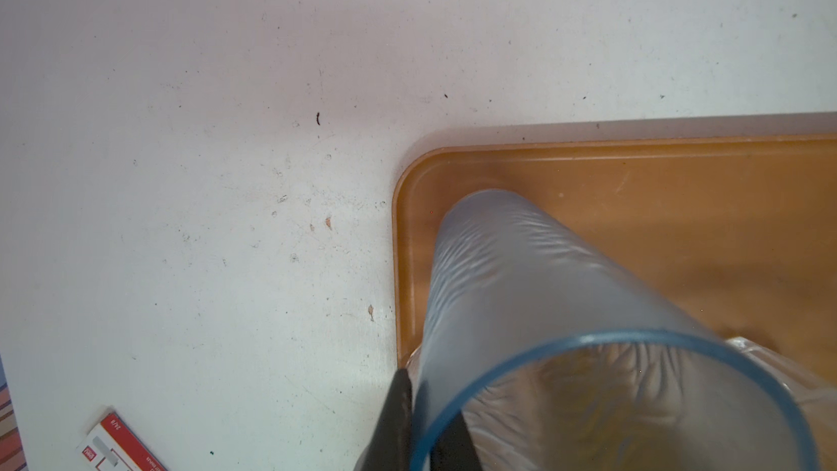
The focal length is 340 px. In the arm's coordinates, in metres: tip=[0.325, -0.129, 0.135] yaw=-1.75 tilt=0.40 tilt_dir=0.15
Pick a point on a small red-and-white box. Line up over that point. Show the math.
Small red-and-white box: at (114, 453)
Spot straight below the gripper: (442, 265)
Offset right in the picture ≈ -0.260 m
Offset up in the picture ≈ -0.154 m
Picture right, in the arm's axes = (cos(yaw), sin(yaw)) = (cos(-1.75), sin(-1.75)) = (-0.178, -0.984)
Picture up, in the arm's axes = (-sin(yaw), cos(yaw)) = (0.984, -0.178)
Move = offset right × picture right + offset up × picture up = -0.260 × (-0.178, -0.984) + (-0.154) × (0.984, -0.178) = (-0.105, 0.283) m
Goal = tip + move = (0.325, -0.129) + (-0.105, 0.283) = (0.220, 0.154) m
Distance to move = √((-0.105)² + 0.283²) = 0.302 m
Lined up before moving (within 0.02 m)? 0.302 ≥ 0.02, so no
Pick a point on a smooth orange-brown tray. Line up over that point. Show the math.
Smooth orange-brown tray: at (757, 227)
Spot straight below the gripper: (442, 265)
Offset right in the picture ≈ 0.173 m
Offset up in the picture ≈ 0.027 m
Picture right, in the arm's axes = (cos(yaw), sin(yaw)) = (cos(-1.75), sin(-1.75)) = (-0.178, -0.984)
Picture up, in the arm's axes = (-sin(yaw), cos(yaw)) = (0.984, -0.178)
Move = offset right × picture right + offset up × picture up = 0.173 × (-0.178, -0.984) + 0.027 × (0.984, -0.178) = (-0.004, -0.175) m
Goal = tip + move = (0.325, -0.129) + (-0.004, -0.175) = (0.321, -0.304) m
Distance to move = √((-0.004)² + (-0.175)²) = 0.175 m
Lined up before moving (within 0.02 m)? 0.175 ≥ 0.02, so no
